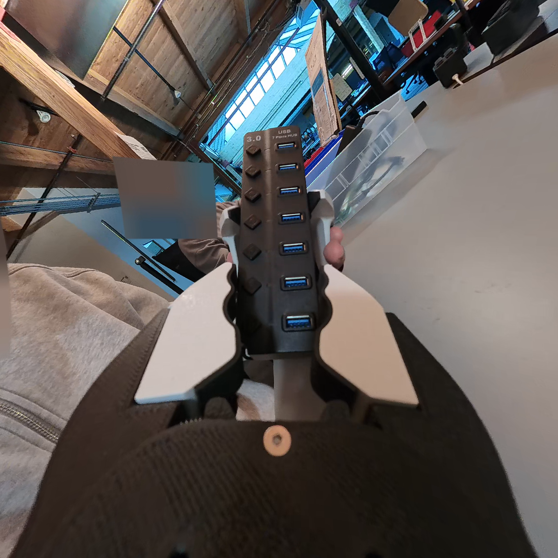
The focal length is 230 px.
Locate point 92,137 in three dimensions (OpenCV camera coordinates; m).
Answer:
(-1.320, -1.001, 1.658)

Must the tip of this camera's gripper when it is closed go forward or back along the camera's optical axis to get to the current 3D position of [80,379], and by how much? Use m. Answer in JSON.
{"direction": "forward", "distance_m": 0.069}

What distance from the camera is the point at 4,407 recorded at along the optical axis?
16.7 centimetres

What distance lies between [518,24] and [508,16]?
1.01 inches

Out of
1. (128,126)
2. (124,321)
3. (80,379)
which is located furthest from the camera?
(128,126)

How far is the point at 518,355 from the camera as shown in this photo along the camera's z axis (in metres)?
0.124

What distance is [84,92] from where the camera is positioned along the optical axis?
2.907 m

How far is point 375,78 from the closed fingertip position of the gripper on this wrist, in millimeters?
1732

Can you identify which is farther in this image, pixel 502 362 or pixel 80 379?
pixel 80 379

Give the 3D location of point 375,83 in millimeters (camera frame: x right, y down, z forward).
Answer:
(556, -1120, 1342)

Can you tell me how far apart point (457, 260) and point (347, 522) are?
21.5 cm

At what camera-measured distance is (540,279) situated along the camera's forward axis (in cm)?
14.0

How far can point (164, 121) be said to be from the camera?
14.944 ft

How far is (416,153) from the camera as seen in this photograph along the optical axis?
40.0cm

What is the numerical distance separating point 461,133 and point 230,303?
1.434 ft

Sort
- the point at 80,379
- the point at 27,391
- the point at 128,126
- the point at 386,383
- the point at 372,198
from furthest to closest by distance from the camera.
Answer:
the point at 128,126 → the point at 372,198 → the point at 80,379 → the point at 27,391 → the point at 386,383

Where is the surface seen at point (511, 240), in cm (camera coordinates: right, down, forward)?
(17.0, -2.8, 17.1)

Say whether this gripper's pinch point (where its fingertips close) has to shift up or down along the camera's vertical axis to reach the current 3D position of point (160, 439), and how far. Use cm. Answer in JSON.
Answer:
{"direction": "down", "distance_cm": 4.1}

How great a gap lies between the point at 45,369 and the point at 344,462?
269 millimetres

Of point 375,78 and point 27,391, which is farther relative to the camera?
point 375,78

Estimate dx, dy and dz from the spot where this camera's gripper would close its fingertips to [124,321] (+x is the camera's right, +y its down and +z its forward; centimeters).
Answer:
(-19.9, 6.2, 15.6)

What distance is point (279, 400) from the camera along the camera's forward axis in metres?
0.248

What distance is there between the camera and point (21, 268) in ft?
0.879

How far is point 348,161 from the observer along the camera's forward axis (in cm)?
39.6

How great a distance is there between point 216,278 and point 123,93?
4.800 metres

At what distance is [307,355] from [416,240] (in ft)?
0.681
